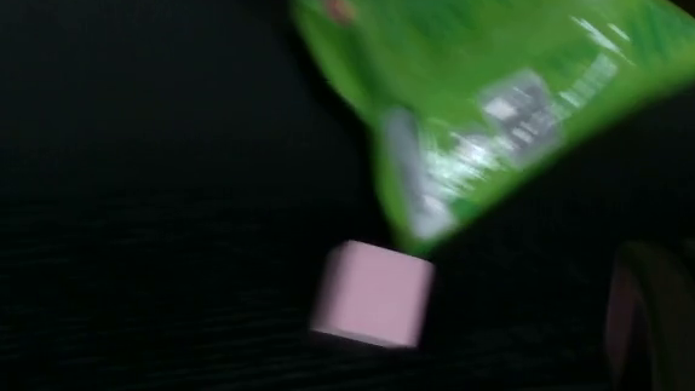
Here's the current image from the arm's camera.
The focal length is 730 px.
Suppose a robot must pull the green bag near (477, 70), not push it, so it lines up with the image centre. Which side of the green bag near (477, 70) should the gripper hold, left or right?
left

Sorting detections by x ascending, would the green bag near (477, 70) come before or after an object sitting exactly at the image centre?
after

